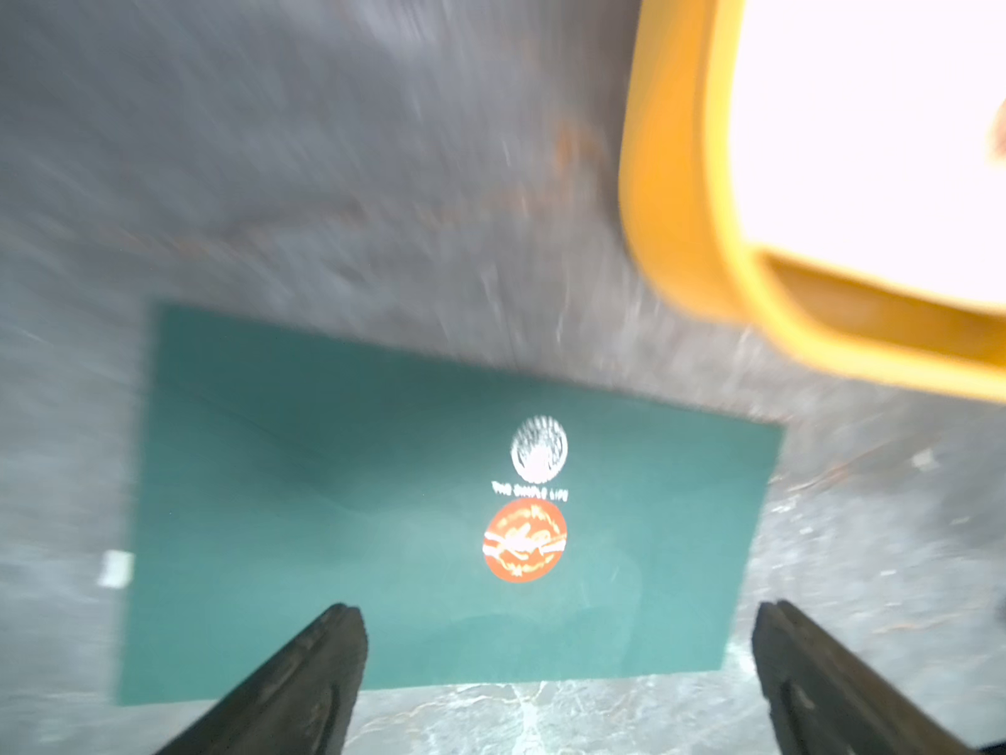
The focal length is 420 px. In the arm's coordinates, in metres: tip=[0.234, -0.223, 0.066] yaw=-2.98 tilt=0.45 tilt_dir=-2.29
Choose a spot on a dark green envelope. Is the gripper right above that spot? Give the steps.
Dark green envelope: at (324, 452)
Where the gripper would land: (500, 500)
Gap right in the image: about -0.053 m
Gap up in the image: about 0.024 m
Image right, in the arm's axes = (cos(yaw), sin(yaw)) = (cos(-2.98), sin(-2.98)) = (-0.987, -0.161)
Image up, in the arm's axes = (-sin(yaw), cos(yaw)) = (0.161, -0.987)
Move = gap right * image right + gap up * image up = -0.053 * (-0.987, -0.161) + 0.024 * (0.161, -0.987) = (0.056, -0.015) m
Target = tip + move = (0.234, -0.223) + (0.056, -0.015) = (0.290, -0.238) m
Distance to move = sqrt(0.056^2 + (-0.015)^2) = 0.058 m
Lined up (within 0.02 m)? 0.058 >= 0.02, so no
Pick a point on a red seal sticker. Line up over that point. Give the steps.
Red seal sticker: at (525, 533)
Where the gripper would land: (500, 500)
Gap right in the image: about 0.010 m
Gap up in the image: about -0.014 m
Image right, in the arm's axes = (cos(yaw), sin(yaw)) = (cos(-2.98), sin(-2.98)) = (-0.987, -0.161)
Image up, in the arm's axes = (-sin(yaw), cos(yaw)) = (0.161, -0.987)
Move = gap right * image right + gap up * image up = 0.010 * (-0.987, -0.161) + (-0.014) * (0.161, -0.987) = (-0.012, 0.012) m
Target = tip + move = (0.234, -0.223) + (-0.012, 0.012) = (0.222, -0.211) m
Distance to move = sqrt((-0.012)^2 + 0.012^2) = 0.017 m
Lined up already (within 0.02 m)? 0.017 < 0.02, so yes
